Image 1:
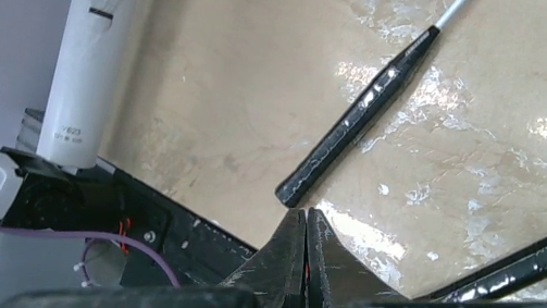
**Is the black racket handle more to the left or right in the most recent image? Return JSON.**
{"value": "right"}

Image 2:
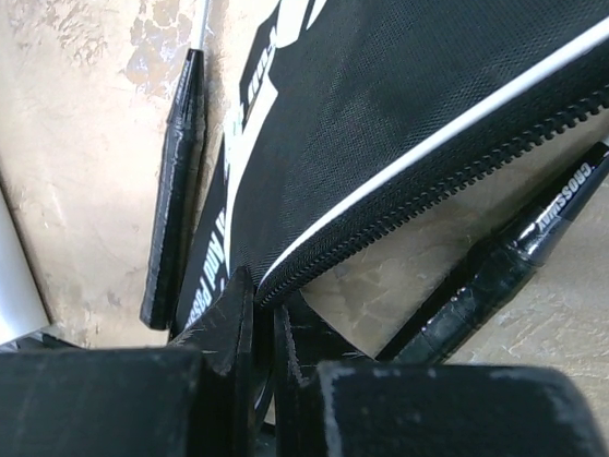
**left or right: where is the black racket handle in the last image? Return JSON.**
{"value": "left"}

